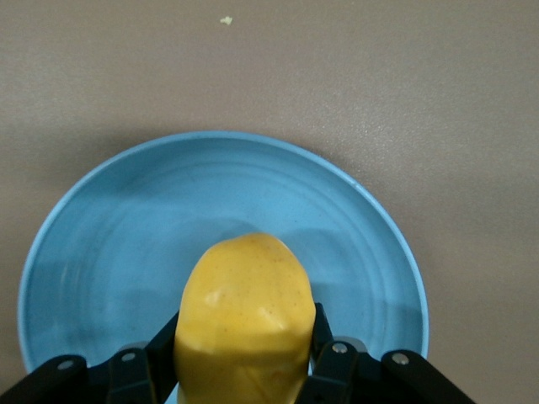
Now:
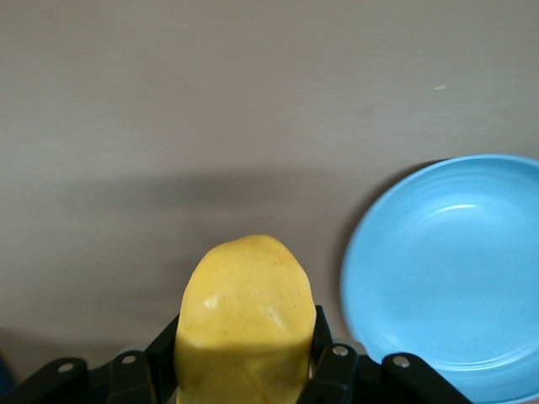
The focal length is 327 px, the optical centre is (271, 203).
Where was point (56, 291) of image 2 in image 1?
out of view
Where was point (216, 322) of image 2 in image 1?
moved
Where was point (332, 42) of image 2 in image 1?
out of view
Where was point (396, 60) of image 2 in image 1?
out of view
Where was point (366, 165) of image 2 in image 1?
[106, 122]
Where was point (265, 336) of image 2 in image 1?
moved
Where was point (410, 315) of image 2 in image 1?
hidden
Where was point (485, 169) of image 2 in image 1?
[268, 158]
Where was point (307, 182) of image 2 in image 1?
[15, 132]
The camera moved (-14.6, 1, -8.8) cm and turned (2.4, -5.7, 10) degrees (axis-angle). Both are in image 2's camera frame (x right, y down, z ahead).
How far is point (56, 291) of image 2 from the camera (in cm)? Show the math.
Match in image 1: out of view, so can't triangulate
Estimated depth ≈ 30.4 cm
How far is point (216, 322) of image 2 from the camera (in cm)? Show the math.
Match in image 1: it moved, so can't triangulate
Estimated depth ≈ 12.6 cm
